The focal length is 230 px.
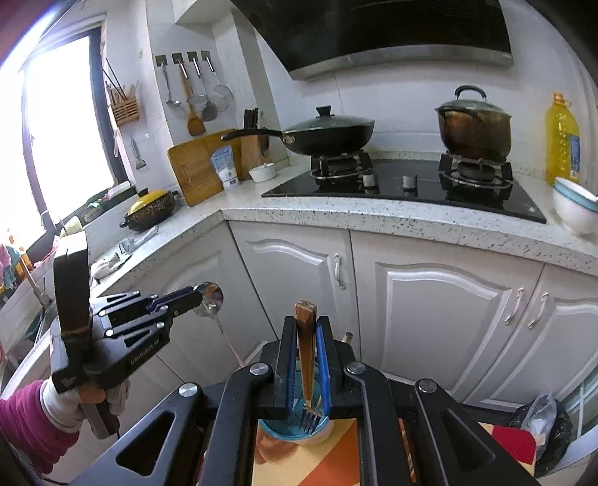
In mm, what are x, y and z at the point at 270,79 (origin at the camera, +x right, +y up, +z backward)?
(-155, 948, -884)

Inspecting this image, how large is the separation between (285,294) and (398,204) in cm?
51.8

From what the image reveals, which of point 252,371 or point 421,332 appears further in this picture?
point 421,332

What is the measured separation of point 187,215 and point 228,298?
13.92 inches

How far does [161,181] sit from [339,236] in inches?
39.14

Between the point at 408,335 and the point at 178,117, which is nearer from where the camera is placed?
the point at 408,335

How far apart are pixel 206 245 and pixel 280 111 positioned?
31.18 inches

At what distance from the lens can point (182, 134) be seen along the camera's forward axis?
793mm

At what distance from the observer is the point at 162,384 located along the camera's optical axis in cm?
63.1

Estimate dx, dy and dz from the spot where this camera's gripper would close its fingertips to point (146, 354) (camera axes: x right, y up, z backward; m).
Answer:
(-0.124, -0.034, -0.013)

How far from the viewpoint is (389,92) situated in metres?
0.665

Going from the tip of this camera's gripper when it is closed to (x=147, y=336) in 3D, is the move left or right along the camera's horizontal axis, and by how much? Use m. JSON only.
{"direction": "left", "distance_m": 0.126}

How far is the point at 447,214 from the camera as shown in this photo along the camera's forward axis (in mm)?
361

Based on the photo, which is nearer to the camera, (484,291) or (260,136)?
(484,291)

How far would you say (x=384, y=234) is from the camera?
1.486 ft

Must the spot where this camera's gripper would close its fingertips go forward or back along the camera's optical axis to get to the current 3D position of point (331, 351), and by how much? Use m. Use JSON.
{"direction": "back", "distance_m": 0.044}

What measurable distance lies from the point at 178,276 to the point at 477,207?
80.7cm

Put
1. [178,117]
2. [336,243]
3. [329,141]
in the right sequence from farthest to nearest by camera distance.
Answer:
[178,117] > [329,141] > [336,243]

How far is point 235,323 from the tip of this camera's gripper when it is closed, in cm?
82.2

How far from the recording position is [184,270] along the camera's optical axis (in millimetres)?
661

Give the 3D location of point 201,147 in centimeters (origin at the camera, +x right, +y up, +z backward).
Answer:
(-44.1, 52.2, -85.6)

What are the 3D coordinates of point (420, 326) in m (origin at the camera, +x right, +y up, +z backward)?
(0.314, -0.162, -0.533)

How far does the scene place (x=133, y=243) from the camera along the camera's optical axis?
63.6 centimetres

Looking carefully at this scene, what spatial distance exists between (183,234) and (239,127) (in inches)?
28.75

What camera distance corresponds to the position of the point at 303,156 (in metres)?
1.069

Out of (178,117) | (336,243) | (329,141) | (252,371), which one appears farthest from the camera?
(178,117)

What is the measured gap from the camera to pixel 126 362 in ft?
0.400
